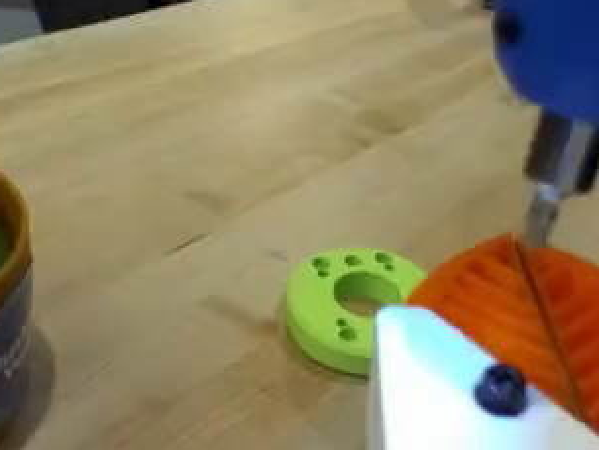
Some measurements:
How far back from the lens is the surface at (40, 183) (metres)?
0.456 m
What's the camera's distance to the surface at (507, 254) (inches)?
5.3 in
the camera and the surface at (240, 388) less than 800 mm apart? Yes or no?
yes
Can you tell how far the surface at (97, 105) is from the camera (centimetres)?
53.6 cm
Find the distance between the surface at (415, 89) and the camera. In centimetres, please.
61.5 cm
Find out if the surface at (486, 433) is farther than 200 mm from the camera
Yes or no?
no
